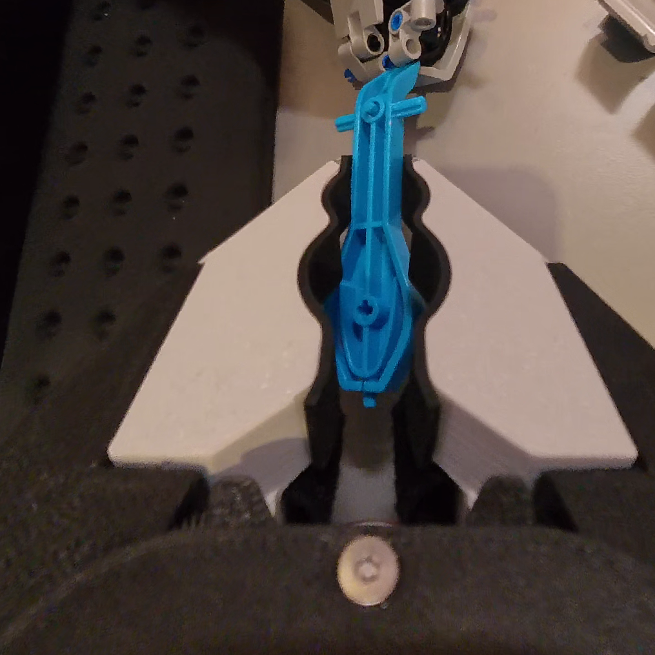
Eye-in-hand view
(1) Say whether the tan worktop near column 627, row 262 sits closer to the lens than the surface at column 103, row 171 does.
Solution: Yes.
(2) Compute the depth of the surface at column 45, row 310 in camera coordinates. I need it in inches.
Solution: 7.8
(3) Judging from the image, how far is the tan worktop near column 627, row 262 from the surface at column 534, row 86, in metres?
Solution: 0.065
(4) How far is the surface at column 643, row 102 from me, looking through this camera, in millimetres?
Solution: 143
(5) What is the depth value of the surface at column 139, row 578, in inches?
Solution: 2.3
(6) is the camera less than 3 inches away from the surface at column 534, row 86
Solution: No.
